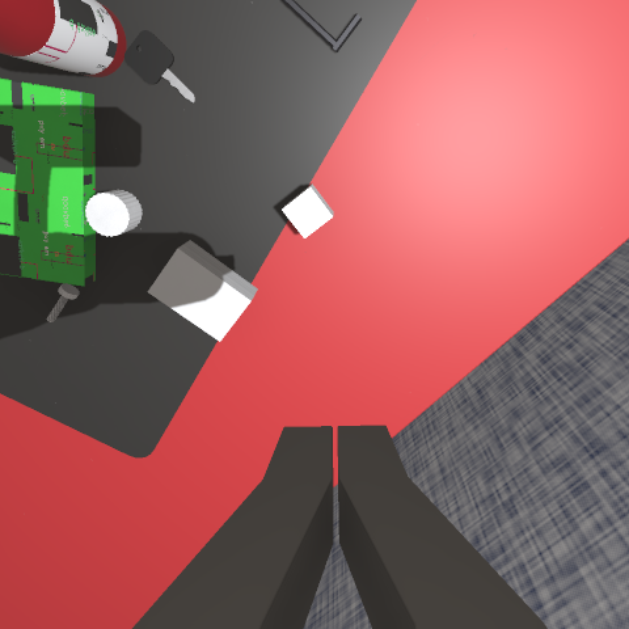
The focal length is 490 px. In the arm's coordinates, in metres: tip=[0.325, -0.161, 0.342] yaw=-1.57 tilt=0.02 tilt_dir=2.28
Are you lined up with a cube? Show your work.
Cube: at (308, 211)
Spot straight below the gripper: (338, 224)
Offset right in the picture ≈ -0.021 m
Offset up in the picture ≈ 0.014 m
Picture right, in the arm's axes = (cos(yaw), sin(yaw)) = (cos(-1.57), sin(-1.57)) = (0.001, -1.000)
Picture up, in the arm's axes = (-sin(yaw), cos(yaw)) = (1.000, 0.001)
Move = offset right * picture right + offset up * picture up = -0.021 * (0.001, -1.000) + 0.014 * (1.000, 0.001) = (0.014, 0.021) m
Target = tip + move = (0.325, -0.161) + (0.014, 0.021) = (0.339, -0.140) m
Length of the move = sqrt(0.014^2 + 0.021^2) = 0.025 m
Lined up (within 0.02 m)? 0.025 >= 0.02, so no
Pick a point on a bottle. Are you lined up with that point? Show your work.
Bottle: at (41, 32)
Spot straight below the gripper: (338, 224)
Offset right in the picture ≈ -0.150 m
Offset up in the picture ≈ 0.115 m
Picture right, in the arm's axes = (cos(yaw), sin(yaw)) = (cos(-1.57), sin(-1.57)) = (0.001, -1.000)
Picture up, in the arm's axes = (-sin(yaw), cos(yaw)) = (1.000, 0.001)
Move = offset right * picture right + offset up * picture up = -0.150 * (0.001, -1.000) + 0.115 * (1.000, 0.001) = (0.115, 0.150) m
Target = tip + move = (0.325, -0.161) + (0.115, 0.150) = (0.440, -0.011) m
Length of the move = sqrt(0.115^2 + 0.150^2) = 0.189 m
Lined up (within 0.02 m)? 0.189 >= 0.02, so no
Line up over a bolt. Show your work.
Bolt: at (66, 295)
Spot straight below the gripper: (338, 224)
Offset right in the picture ≈ -0.215 m
Offset up in the picture ≈ -0.052 m
Picture right, in the arm's axes = (cos(yaw), sin(yaw)) = (cos(-1.57), sin(-1.57)) = (0.001, -1.000)
Picture up, in the arm's axes = (-sin(yaw), cos(yaw)) = (1.000, 0.001)
Move = offset right * picture right + offset up * picture up = -0.215 * (0.001, -1.000) + (-0.052) * (1.000, 0.001) = (-0.052, 0.215) m
Target = tip + move = (0.325, -0.161) + (-0.052, 0.215) = (0.273, 0.054) m
Length of the move = sqrt((-0.052)^2 + 0.215^2) = 0.221 m
Lined up to begin with (within 0.02 m)? 0.221 >= 0.02, so no
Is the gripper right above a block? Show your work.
Block: at (203, 290)
Spot straight below the gripper: (338, 224)
Offset right in the picture ≈ -0.101 m
Offset up in the picture ≈ -0.043 m
Picture right, in the arm's axes = (cos(yaw), sin(yaw)) = (cos(-1.57), sin(-1.57)) = (0.001, -1.000)
Picture up, in the arm's axes = (-sin(yaw), cos(yaw)) = (1.000, 0.001)
Move = offset right * picture right + offset up * picture up = -0.101 * (0.001, -1.000) + (-0.043) * (1.000, 0.001) = (-0.043, 0.101) m
Target = tip + move = (0.325, -0.161) + (-0.043, 0.101) = (0.282, -0.060) m
Length of the move = sqrt((-0.043)^2 + 0.101^2) = 0.110 m
Lined up (within 0.02 m)? 0.110 >= 0.02, so no
